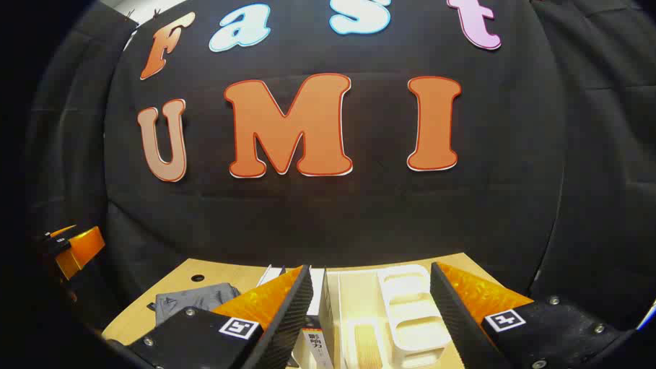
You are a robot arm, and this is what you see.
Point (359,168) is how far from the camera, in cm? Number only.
63.4
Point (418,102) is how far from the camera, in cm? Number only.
55.6
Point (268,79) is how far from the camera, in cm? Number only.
55.8
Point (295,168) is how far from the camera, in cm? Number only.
64.4
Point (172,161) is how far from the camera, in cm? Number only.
64.9
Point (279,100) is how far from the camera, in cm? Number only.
57.5
